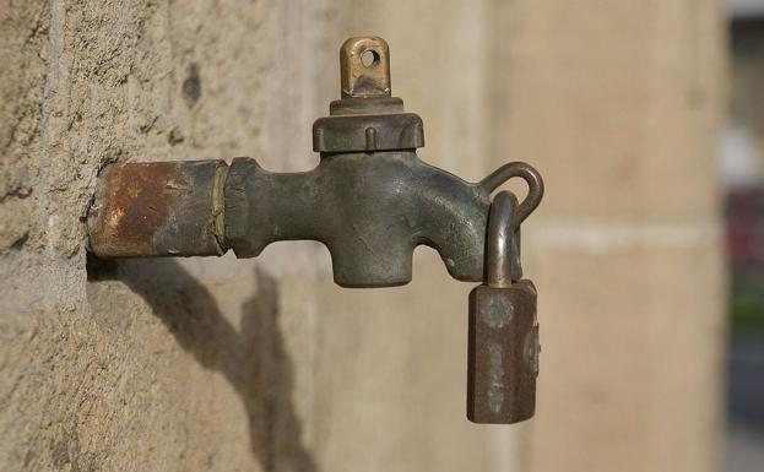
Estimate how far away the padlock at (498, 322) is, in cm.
76.3
